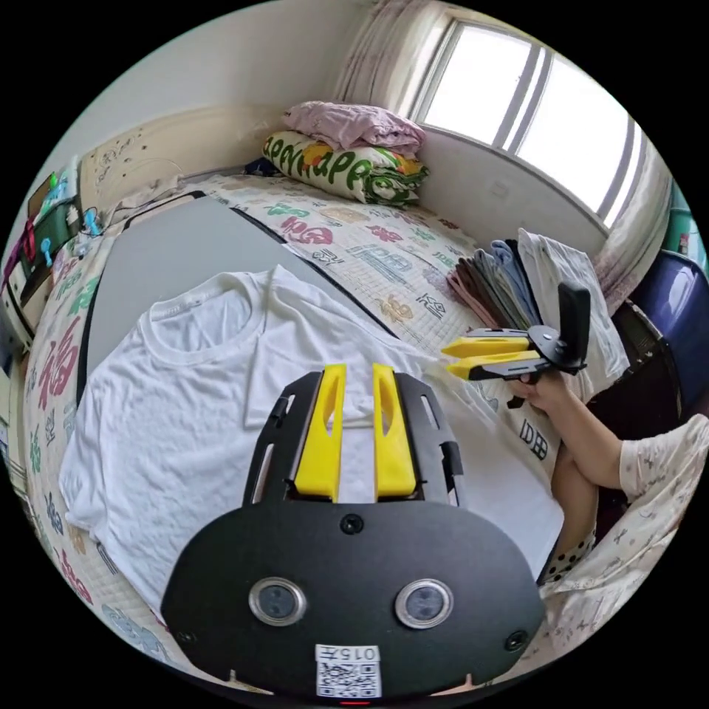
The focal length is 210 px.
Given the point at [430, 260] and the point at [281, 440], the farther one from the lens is the point at [430, 260].
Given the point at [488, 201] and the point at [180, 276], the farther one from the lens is the point at [488, 201].
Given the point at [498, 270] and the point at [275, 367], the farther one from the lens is the point at [498, 270].
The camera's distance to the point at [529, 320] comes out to 14 inches.
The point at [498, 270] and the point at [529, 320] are 5 inches apart.
